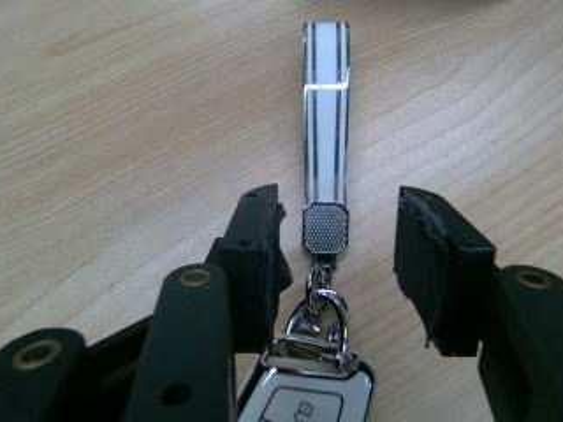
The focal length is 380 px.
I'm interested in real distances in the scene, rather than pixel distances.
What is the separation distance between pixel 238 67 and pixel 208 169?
47 mm

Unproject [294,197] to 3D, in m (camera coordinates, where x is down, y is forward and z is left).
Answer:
(-0.005, 0.145, -0.005)

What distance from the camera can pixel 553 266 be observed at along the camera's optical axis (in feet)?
0.43

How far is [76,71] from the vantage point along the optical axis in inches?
6.55

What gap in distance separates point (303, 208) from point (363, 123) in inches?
1.66

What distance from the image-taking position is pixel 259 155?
0.494 feet

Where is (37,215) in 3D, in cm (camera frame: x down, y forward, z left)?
(0.2, 15.0, 9.3)

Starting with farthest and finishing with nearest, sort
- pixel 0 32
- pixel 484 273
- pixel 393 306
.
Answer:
pixel 0 32 > pixel 393 306 > pixel 484 273

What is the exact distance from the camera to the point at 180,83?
16.1 cm

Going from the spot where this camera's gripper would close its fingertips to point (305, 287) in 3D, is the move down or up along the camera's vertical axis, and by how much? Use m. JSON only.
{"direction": "down", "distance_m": 0.020}

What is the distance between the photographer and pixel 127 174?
0.15 metres

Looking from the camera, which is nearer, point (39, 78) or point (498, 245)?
point (498, 245)

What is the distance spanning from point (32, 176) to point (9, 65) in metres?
0.05

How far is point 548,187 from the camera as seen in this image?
139 mm

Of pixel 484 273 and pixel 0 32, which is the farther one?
pixel 0 32

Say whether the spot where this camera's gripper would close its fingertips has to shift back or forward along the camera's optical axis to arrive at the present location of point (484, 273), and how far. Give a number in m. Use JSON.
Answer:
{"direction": "back", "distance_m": 0.041}

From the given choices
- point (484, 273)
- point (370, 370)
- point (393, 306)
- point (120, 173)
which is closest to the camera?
point (484, 273)

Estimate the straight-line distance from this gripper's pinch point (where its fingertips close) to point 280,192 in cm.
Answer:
4.0

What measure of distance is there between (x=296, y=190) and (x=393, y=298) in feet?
0.17

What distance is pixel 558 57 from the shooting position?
15.2 cm

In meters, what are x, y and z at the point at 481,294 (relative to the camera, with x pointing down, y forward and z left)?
(0.016, 0.073, -0.039)

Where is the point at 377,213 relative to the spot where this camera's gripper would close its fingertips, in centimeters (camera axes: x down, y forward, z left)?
(-0.7, 2.8, -2.0)

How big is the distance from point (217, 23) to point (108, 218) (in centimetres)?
9.5

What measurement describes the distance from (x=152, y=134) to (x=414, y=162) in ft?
0.34

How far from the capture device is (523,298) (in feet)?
0.20

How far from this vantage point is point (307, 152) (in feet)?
0.45
